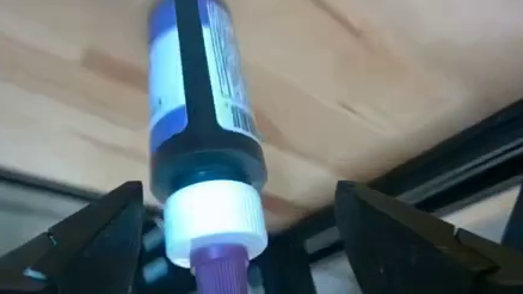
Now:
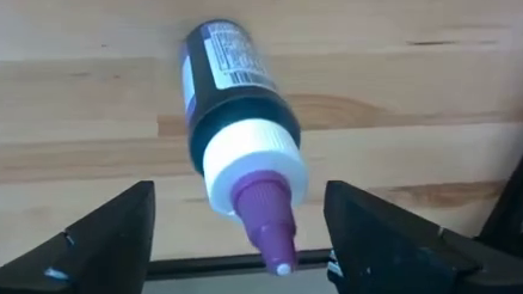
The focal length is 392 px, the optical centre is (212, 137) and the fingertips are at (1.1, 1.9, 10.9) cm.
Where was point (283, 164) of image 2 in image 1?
[251, 240]
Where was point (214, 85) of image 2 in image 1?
[214, 116]
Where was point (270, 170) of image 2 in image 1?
[238, 245]
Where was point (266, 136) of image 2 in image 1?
[246, 213]
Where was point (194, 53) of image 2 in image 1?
[186, 35]
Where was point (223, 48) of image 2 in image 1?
[223, 57]
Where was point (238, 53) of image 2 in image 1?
[236, 73]
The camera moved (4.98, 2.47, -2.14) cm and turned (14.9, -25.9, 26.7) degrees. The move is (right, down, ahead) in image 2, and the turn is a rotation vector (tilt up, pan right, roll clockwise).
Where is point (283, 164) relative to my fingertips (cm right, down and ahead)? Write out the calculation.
Same point in image 1: (251, 240)
Lens distortion: small
With the camera's turn undone = (251, 240) rotated by (-14.9, 25.9, -26.7) degrees = (555, 304)
Shift in x = 555 - 283 = 272 px
Pixels from centre = 555 - 212 = 343 px
Depth = (focal length · move right - pixels from centre · move ahead) / shift = (392 · 4.98 - 343 · (-2.14)) / 272 = (1952.16 - (-734.02)) / 272 = 2686.18 / 272 = 9.9 cm
Right of the camera = (x - centre x) · depth / focal length = (283 - 212) · 9.9 / 392 = 1.8 cm
Down from the camera = (y - centre y) · depth / focal length = (164 - 137) · 9.9 / 392 = 0.7 cm
Offset = (right, down, depth) - fingertips = (1.8, 0.7, 9.9) - (1.1, 1.9, 10.9) = (0.7, -1.2, -1.0) cm
Would closing now pinch that exact spot? maybe
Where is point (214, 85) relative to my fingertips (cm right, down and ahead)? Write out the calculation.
Same point in image 1: (214, 116)
Lens distortion: small
With the camera's turn undone = (214, 116) rotated by (-14.9, 25.9, -26.7) degrees = (415, 177)
Shift in x = 415 - 214 = 201 px
Pixels from centre = 415 - 212 = 203 px
Depth = (focal length · move right - pixels from centre · move ahead) / shift = (392 · 4.98 - 203 · (-2.14)) / 201 = (1952.16 - (-434.42)) / 201 = 2386.58 / 201 = 11.9 cm
Right of the camera = (x - centre x) · depth / focal length = (214 - 212) · 11.9 / 392 = 0.1 cm
Down from the camera = (y - centre y) · depth / focal length = (85 - 137) · 11.9 / 392 = -1.6 cm
Offset = (right, down, depth) - fingertips = (0.1, -1.6, 11.9) - (1.1, 1.9, 10.9) = (-1.0, -3.5, 1.0) cm
Would closing now pinch that exact spot? no
